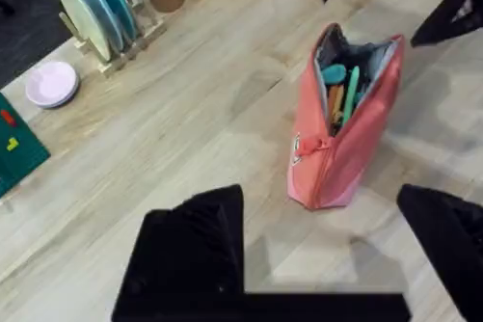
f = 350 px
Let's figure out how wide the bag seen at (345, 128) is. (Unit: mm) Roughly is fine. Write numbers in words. One hundred millimetres.
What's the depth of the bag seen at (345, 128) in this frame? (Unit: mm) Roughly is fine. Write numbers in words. Three hundred sixty-seven millimetres.
